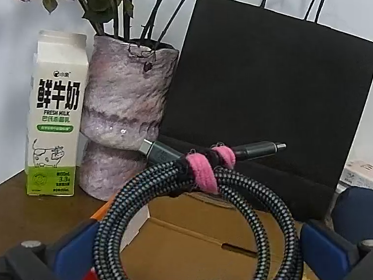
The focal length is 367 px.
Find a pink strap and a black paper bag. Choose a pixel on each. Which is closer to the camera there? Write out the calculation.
Pink strap: at (207, 169), depth ≈ 16.2 cm
Black paper bag: at (269, 97), depth ≈ 46.8 cm
Compare the depths: 16.2 < 46.8
Answer: pink strap
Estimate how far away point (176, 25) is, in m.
0.575
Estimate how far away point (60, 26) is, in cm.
60.2
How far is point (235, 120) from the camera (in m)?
0.483
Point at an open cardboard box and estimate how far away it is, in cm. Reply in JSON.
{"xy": [200, 240], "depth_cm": 49.8}
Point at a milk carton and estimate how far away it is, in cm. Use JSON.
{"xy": [55, 122], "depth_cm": 47.3}
